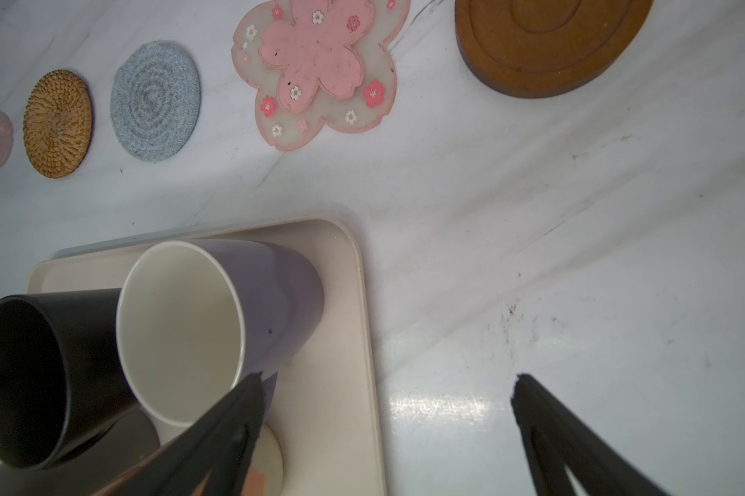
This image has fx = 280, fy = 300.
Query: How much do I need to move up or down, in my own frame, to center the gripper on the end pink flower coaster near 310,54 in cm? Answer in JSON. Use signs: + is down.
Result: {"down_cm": -10.8}
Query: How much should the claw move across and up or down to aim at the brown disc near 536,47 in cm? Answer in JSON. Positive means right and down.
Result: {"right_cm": 9.4, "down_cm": -10.7}
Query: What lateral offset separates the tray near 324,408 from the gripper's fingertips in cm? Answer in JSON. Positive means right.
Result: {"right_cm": -4.6}
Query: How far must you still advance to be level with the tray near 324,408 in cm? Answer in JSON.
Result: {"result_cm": 7.2}
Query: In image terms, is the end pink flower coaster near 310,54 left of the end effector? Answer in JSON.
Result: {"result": true}
